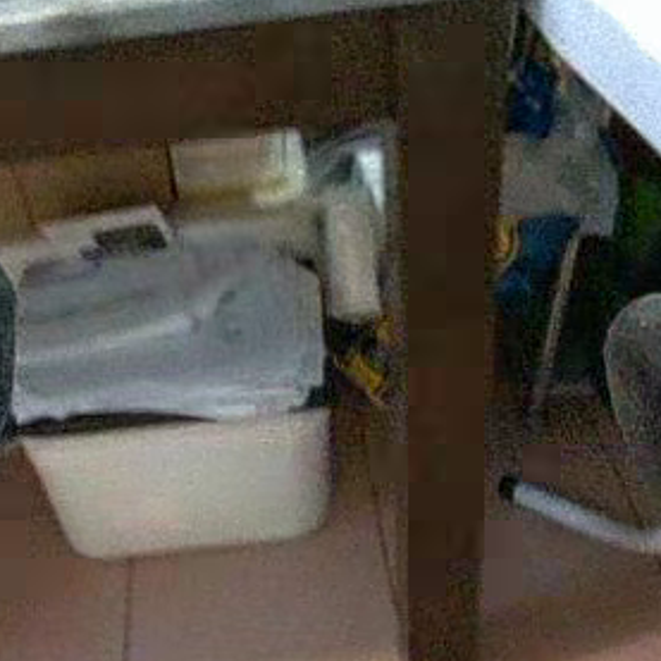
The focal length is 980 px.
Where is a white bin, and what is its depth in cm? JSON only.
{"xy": [232, 480], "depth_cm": 100.4}
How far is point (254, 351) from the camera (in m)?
0.954
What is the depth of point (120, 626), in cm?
101.4
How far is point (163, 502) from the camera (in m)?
1.023
